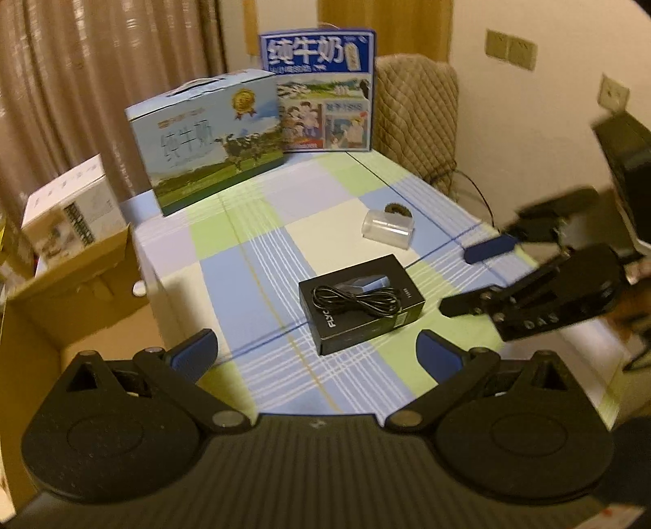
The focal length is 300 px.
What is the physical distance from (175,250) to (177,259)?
0.021 metres

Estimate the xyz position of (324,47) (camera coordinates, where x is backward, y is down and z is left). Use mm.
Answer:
(-488, -412, -13)

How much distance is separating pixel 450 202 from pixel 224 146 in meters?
0.434

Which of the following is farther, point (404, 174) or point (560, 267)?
point (404, 174)

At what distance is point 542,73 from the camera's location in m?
0.549

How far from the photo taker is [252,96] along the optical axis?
48.7 cm

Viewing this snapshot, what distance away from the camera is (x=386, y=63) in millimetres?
656

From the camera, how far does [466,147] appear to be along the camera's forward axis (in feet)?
3.061

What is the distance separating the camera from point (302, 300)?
13.84 inches

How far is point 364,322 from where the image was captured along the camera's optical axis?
0.311 m

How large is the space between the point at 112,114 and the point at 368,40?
1186mm

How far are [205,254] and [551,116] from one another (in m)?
0.937

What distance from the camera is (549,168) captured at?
682 mm

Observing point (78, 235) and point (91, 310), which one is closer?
point (91, 310)

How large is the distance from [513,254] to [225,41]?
1.364m

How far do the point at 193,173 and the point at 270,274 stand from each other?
0.255 meters

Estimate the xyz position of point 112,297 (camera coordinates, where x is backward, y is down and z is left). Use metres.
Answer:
(-0.331, 0.051, 0.271)

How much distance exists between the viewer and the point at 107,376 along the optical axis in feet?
0.218

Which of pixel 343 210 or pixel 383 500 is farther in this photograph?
pixel 343 210

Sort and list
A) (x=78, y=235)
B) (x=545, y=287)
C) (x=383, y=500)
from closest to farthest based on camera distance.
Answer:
(x=383, y=500) < (x=545, y=287) < (x=78, y=235)

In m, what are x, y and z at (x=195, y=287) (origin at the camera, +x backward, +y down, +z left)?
(-0.404, 0.040, 0.173)

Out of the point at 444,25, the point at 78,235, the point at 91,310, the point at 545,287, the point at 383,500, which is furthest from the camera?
the point at 444,25

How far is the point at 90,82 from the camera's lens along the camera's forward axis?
2.798 ft
